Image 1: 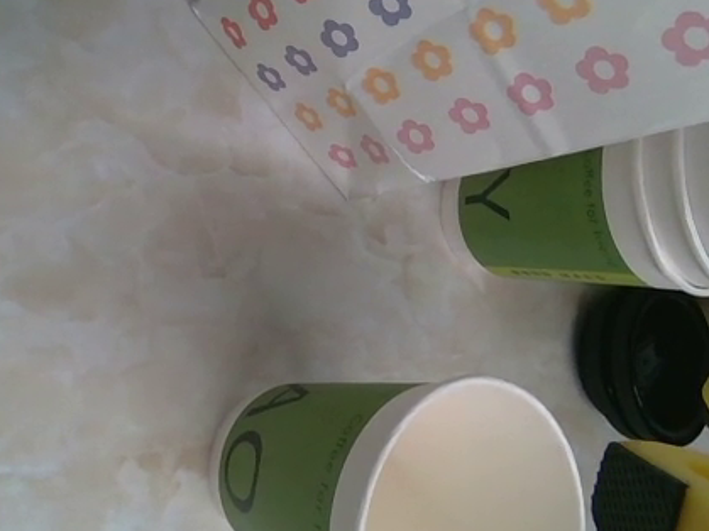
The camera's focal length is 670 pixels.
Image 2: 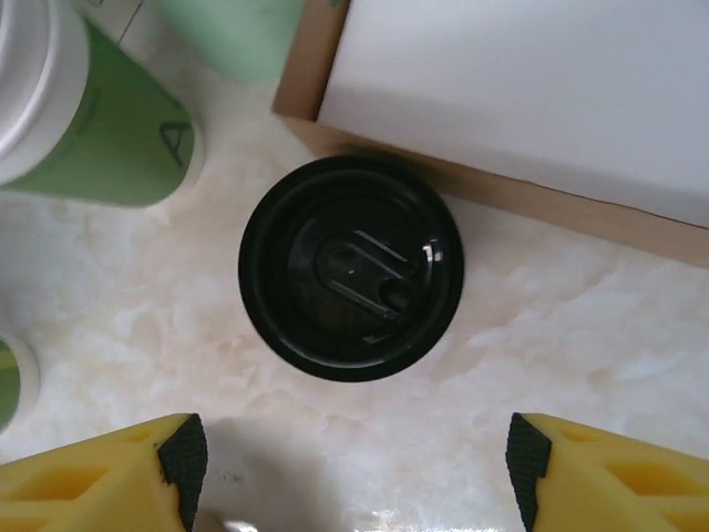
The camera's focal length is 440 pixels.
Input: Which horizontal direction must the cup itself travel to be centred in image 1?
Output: left
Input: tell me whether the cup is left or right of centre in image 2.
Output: left
